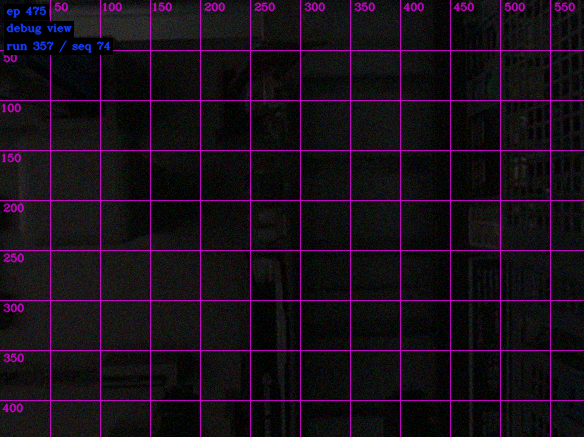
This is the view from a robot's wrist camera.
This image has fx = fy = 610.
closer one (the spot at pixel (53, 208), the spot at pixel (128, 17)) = spot at pixel (53, 208)
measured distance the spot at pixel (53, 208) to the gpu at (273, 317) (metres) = 0.095
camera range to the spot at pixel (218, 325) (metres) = 0.292
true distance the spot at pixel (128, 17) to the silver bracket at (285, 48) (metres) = 0.145
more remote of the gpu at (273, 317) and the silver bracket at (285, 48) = gpu
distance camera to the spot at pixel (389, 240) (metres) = 0.300
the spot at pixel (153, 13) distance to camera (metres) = 0.292
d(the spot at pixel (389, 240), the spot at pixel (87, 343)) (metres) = 0.155
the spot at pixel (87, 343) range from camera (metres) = 0.287
